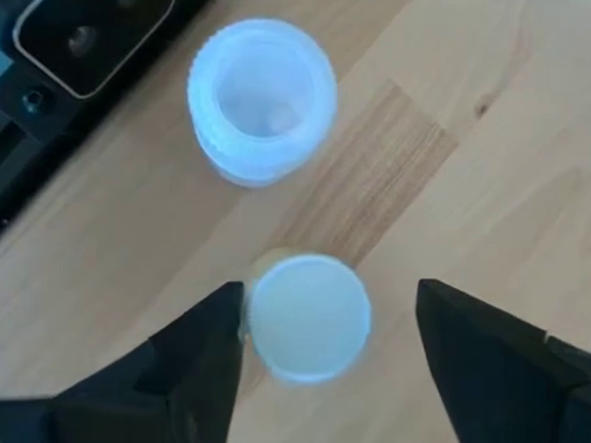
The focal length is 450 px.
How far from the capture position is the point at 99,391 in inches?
2.26

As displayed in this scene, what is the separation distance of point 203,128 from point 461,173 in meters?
0.11

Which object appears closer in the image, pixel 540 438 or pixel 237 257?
pixel 540 438

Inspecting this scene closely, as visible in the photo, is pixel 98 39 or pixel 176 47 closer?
pixel 98 39

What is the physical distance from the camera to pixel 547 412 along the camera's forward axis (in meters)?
0.06

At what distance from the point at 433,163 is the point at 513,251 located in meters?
0.04

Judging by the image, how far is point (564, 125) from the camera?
167mm

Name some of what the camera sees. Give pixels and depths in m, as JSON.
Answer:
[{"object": "yellow bottle", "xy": [310, 318], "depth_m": 0.091}, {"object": "white bottle", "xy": [261, 99], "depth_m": 0.090}]

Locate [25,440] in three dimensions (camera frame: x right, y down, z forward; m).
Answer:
(-0.021, 0.017, 0.034)

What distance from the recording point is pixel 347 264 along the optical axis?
157 millimetres

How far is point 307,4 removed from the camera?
15.6 centimetres

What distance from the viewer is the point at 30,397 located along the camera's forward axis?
0.15 metres

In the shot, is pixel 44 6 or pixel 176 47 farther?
pixel 176 47

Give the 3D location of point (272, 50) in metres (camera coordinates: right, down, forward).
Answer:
(-0.005, -0.035, 0.091)

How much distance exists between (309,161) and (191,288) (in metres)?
0.06

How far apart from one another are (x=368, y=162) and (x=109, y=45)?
8.9 centimetres

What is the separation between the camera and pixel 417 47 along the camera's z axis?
160 millimetres

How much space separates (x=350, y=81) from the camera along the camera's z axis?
0.16 m
